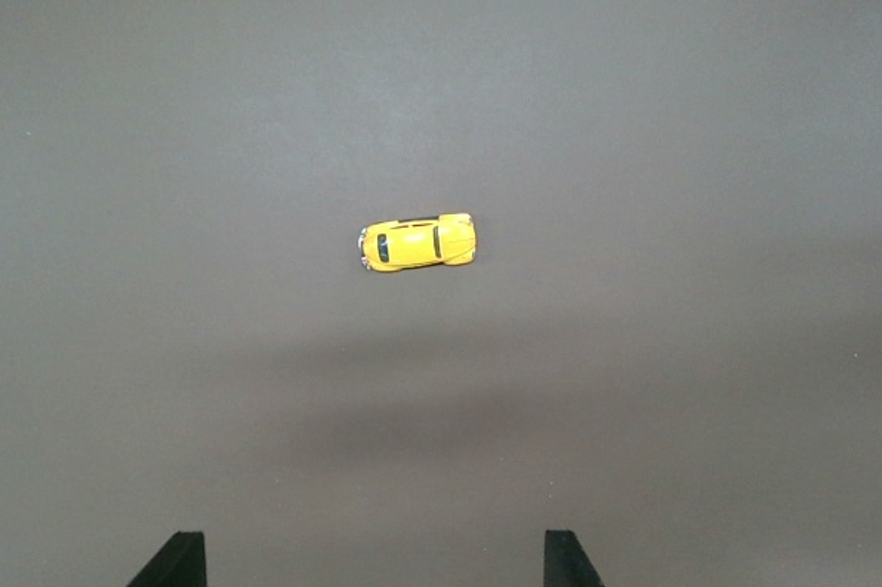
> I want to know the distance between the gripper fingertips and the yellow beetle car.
0.382 m
